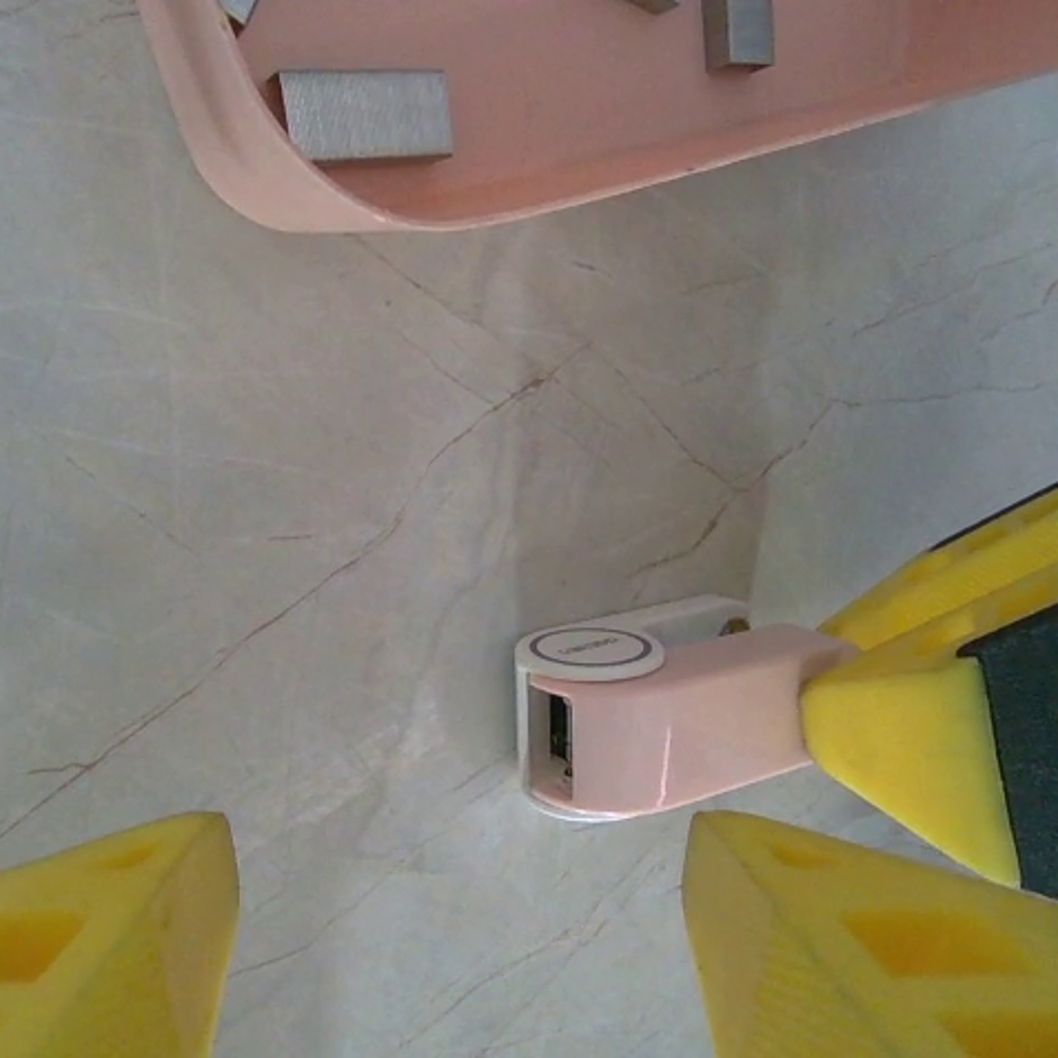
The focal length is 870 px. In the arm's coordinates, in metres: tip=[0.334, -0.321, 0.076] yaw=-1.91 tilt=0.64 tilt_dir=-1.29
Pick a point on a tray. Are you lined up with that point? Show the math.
Tray: at (644, 127)
Where the gripper would land if lowered straight down: (278, 720)
Error right in the picture: about 0.069 m
Error up in the picture: about 0.101 m
Picture right, in the arm's axes = (cos(yaw), sin(yaw)) = (cos(-1.91), sin(-1.91)) = (-0.333, -0.943)
Picture up, in the arm's axes = (-sin(yaw), cos(yaw)) = (0.943, -0.333)
Move = error right * picture right + error up * picture up = 0.069 * (-0.333, -0.943) + 0.101 * (0.943, -0.333) = (0.072, -0.099) m
Goal = tip + move = (0.334, -0.321) + (0.072, -0.099) = (0.406, -0.420) m
Distance to move = sqrt(0.072^2 + (-0.099)^2) = 0.122 m
Lined up (within 0.02 m)? 0.122 >= 0.02, so no
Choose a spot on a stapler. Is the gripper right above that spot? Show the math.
Stapler: at (666, 728)
Where the gripper would land if lowered straight down: (278, 720)
Error right in the picture: about 0.054 m
Error up in the picture: about -0.002 m
Picture right, in the arm's axes = (cos(yaw), sin(yaw)) = (cos(-1.91), sin(-1.91)) = (-0.333, -0.943)
Picture up, in the arm's axes = (-sin(yaw), cos(yaw)) = (0.943, -0.333)
Move = error right * picture right + error up * picture up = 0.054 * (-0.333, -0.943) + (-0.002) * (0.943, -0.333) = (-0.020, -0.050) m
Goal = tip + move = (0.334, -0.321) + (-0.020, -0.050) = (0.314, -0.371) m
Distance to move = sqrt((-0.020)^2 + (-0.050)^2) = 0.054 m
Lined up (within 0.02 m)? 0.054 >= 0.02, so no
